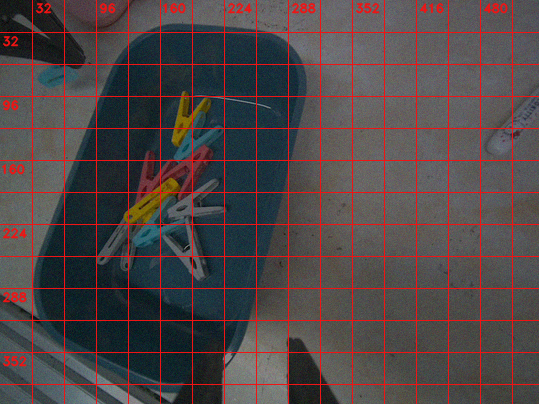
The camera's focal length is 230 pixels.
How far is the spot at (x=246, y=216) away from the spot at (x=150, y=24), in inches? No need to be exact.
10

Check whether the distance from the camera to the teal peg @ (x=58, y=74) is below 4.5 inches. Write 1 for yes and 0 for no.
0

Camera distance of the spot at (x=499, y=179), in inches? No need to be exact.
8

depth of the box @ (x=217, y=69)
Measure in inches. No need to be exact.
9

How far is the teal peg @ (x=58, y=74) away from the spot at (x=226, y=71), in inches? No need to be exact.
8

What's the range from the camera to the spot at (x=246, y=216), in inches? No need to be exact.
8

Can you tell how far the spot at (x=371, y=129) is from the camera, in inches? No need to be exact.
8

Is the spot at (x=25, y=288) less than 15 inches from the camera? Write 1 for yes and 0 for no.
1

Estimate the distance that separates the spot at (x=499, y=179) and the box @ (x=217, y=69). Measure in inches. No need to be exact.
10

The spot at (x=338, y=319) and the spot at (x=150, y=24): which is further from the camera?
spot at (x=150, y=24)

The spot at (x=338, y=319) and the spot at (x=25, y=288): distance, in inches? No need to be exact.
12

